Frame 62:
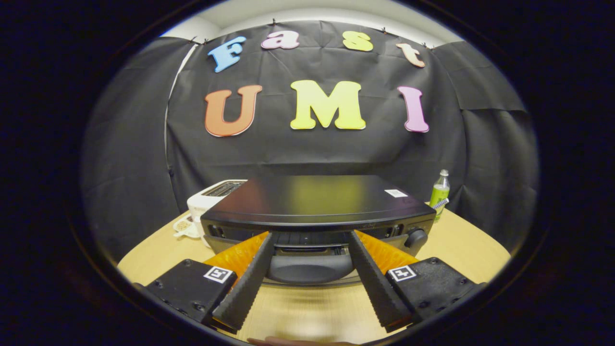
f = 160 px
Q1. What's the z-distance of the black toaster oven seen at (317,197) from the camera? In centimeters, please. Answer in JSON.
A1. {"estimate_cm": 24.8}

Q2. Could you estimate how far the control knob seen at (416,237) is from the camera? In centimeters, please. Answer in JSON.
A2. {"estimate_cm": 16.0}

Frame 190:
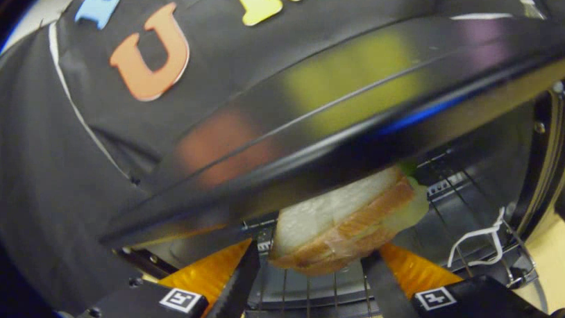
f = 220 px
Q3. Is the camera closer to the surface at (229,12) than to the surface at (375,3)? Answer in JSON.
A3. {"estimate": false}

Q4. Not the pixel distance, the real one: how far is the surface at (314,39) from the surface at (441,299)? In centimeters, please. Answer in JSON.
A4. {"estimate_cm": 59.7}

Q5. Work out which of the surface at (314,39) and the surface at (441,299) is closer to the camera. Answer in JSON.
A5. {"estimate": "surface at (441,299)"}

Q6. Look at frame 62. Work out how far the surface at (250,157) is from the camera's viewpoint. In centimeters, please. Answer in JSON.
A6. {"estimate_cm": 67.0}

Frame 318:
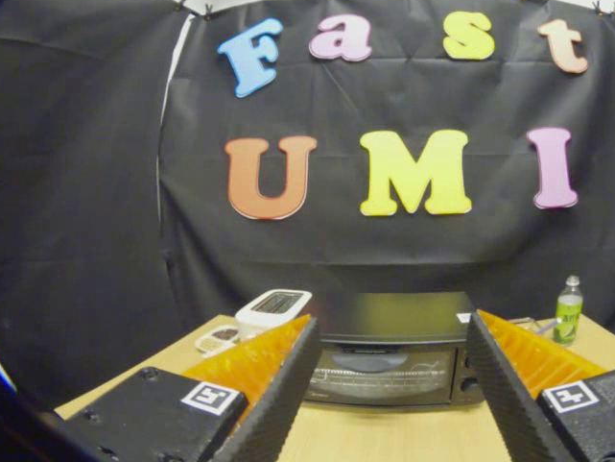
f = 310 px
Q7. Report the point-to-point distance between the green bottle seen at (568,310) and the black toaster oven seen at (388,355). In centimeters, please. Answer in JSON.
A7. {"estimate_cm": 43.7}

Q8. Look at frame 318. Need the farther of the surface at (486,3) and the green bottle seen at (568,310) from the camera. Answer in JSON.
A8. {"estimate": "surface at (486,3)"}

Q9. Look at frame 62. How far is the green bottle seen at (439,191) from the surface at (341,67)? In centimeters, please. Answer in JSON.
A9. {"estimate_cm": 78.3}

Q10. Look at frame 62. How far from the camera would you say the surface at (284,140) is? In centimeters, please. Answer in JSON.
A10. {"estimate_cm": 67.9}

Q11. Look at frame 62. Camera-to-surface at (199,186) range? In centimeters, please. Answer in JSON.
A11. {"estimate_cm": 65.1}

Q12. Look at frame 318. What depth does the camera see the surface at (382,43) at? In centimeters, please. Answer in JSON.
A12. {"estimate_cm": 87.4}

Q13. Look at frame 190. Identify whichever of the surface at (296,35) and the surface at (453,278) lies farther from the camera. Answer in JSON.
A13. {"estimate": "surface at (296,35)"}

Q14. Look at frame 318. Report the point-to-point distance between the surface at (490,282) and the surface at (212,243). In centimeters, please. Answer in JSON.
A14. {"estimate_cm": 91.7}

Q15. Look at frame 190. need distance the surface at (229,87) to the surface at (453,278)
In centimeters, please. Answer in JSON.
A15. {"estimate_cm": 62.1}

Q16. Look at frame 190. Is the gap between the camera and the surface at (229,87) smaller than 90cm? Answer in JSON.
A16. {"estimate": true}

